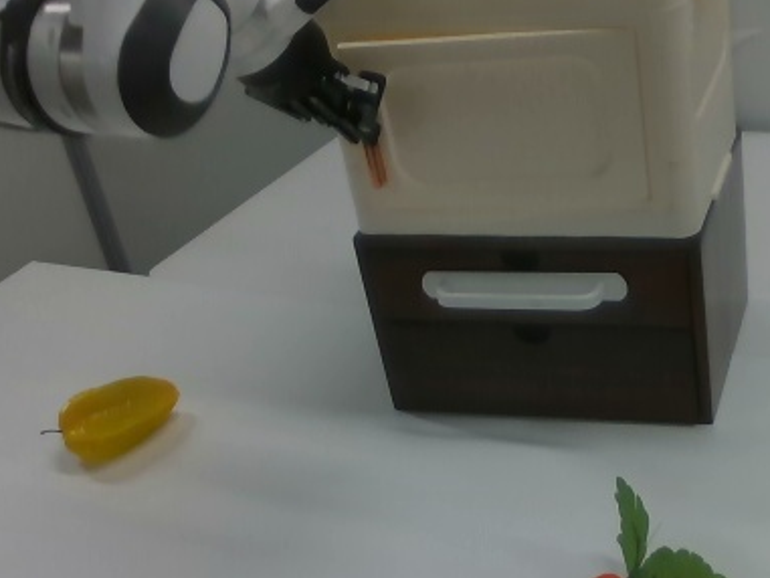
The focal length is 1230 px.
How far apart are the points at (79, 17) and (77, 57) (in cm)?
2.5
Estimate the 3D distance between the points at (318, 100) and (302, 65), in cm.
5.3
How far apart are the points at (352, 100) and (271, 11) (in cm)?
17.1
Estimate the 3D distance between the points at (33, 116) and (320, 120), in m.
0.278
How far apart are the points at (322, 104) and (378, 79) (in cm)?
5.1
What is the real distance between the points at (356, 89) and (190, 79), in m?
0.208
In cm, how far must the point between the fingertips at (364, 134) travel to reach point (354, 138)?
1.0
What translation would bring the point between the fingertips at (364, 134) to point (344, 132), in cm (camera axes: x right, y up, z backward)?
-1.5, -0.2, 1.7
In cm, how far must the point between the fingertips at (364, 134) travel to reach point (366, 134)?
2.3
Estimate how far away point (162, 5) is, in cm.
78.7
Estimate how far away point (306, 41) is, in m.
0.943
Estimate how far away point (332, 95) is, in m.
1.004
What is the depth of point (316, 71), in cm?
96.2
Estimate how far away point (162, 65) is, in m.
0.786
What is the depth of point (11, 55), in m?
0.808
